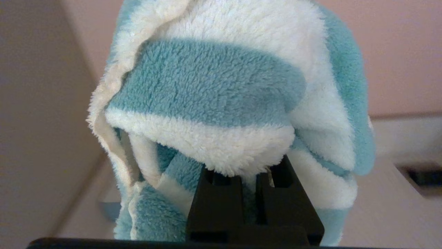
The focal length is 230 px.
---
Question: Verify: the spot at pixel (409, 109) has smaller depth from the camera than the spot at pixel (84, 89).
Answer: no

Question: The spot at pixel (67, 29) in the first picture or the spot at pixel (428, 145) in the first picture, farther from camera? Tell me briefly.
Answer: Probably the spot at pixel (428, 145) in the first picture.

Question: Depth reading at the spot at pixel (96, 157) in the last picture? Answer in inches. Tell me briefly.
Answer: About 24.6 inches from the camera.

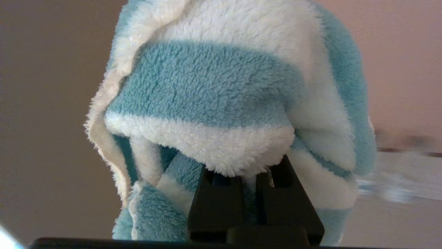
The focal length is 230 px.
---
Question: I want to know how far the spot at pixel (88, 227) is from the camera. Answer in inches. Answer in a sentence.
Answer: It's roughly 15.4 inches from the lens.

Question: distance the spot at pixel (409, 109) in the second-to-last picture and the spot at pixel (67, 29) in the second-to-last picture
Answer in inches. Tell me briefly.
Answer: Around 38.9 inches.

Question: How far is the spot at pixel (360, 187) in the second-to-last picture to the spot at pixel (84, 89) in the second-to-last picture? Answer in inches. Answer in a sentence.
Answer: The distance is about 32.6 inches.

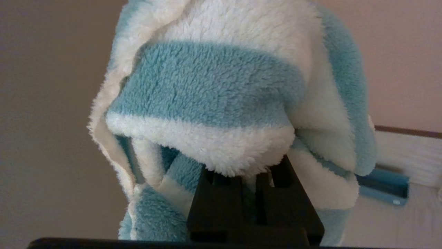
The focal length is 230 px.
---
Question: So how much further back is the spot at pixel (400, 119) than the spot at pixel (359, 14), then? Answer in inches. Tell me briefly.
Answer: Something like 3.8 inches.

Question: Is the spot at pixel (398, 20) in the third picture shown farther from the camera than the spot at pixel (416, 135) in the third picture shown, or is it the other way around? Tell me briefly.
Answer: The spot at pixel (416, 135) in the third picture shown.

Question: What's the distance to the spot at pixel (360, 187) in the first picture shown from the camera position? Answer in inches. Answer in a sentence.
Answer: It's about 26.3 inches away.

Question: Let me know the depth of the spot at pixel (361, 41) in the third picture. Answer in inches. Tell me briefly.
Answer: 16.1 inches.

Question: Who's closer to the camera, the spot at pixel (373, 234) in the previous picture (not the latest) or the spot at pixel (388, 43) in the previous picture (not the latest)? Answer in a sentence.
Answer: The spot at pixel (388, 43) in the previous picture (not the latest) is closest.

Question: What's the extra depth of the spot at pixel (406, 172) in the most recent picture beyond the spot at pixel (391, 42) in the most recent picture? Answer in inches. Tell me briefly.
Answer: Something like 5.2 inches.

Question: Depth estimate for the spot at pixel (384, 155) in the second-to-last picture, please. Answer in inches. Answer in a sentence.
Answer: The spot at pixel (384, 155) in the second-to-last picture sits about 23.5 inches away.

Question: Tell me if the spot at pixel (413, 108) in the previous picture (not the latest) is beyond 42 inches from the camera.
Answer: no

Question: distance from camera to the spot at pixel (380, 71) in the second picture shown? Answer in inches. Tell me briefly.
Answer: Looks like 20.6 inches.

